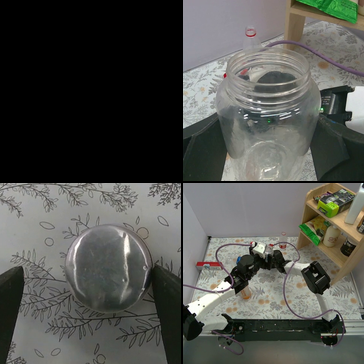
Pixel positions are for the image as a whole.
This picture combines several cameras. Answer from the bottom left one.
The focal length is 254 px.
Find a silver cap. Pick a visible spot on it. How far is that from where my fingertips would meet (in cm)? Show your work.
Where the fingertips would meet: pixel (87, 273), depth: about 14.9 cm
Silver cap: pixel (107, 268), depth: about 14.6 cm
Forward = object depth - fingertip depth = 14.6 - 14.9 = -0.3 cm
Right of the fingertips: about 1.1 cm
Down from the fingertips: about -0.3 cm
Straight-line distance = sqrt(forward^2 + right^2 + down^2) = sqrt((-0.3)^2 + 1.1^2 + (-0.3)^2) = 1.2 cm
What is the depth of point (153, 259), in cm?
15.4
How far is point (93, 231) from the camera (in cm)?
15.2
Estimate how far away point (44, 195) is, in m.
0.175
